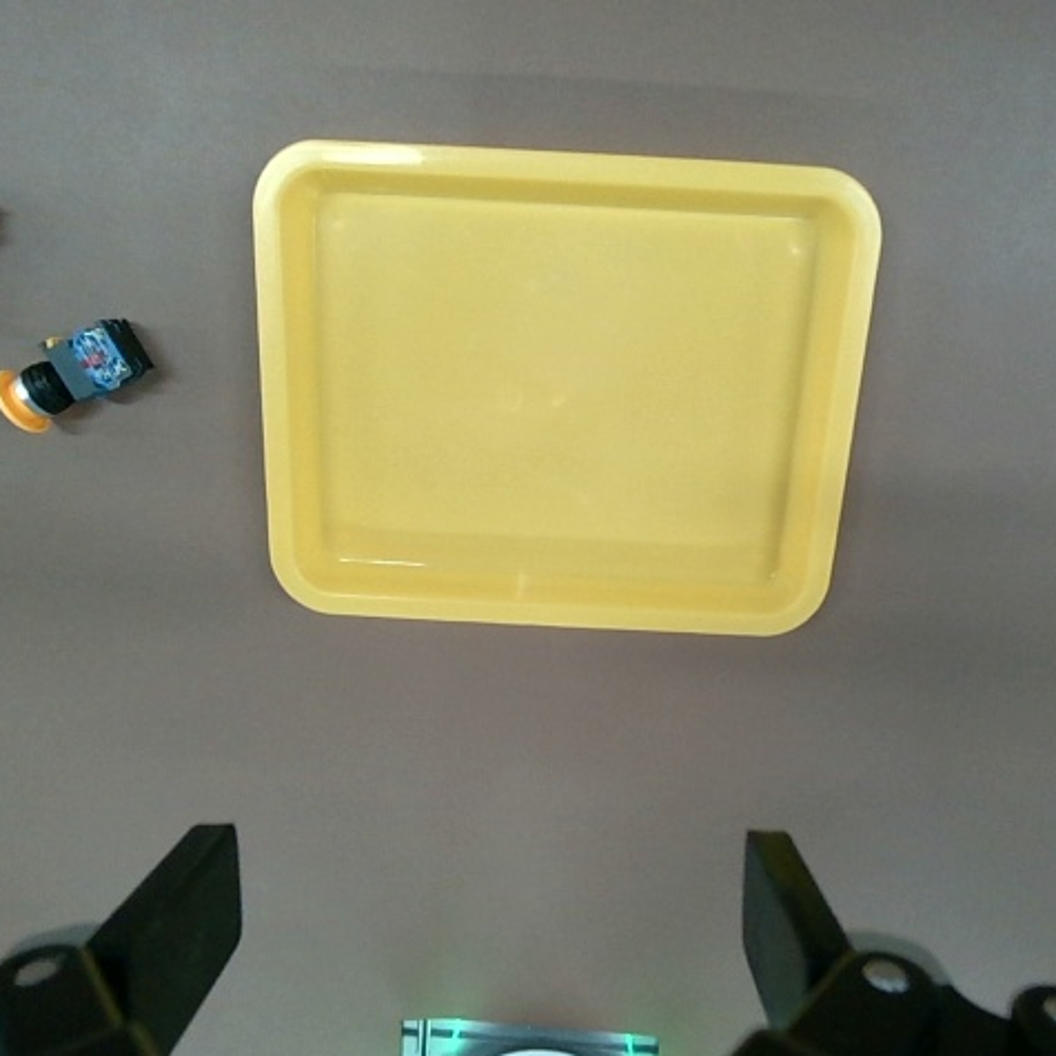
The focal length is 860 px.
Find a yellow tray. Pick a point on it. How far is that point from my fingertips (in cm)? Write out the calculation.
Where the fingertips would meet: pixel (501, 848), depth ≈ 16.4 cm
Yellow tray: pixel (560, 378), depth ≈ 50.3 cm
Forward = object depth - fingertip depth = 50.3 - 16.4 = 33.9 cm
Right of the fingertips ≈ 1.2 cm
Down from the fingertips ≈ -15.2 cm
Straight-line distance = √(forward² + right² + down²) = √(33.9² + 1.2² + (-15.2)²) = 37.2 cm
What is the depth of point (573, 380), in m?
0.504
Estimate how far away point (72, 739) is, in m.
0.580
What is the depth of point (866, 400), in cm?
50.4
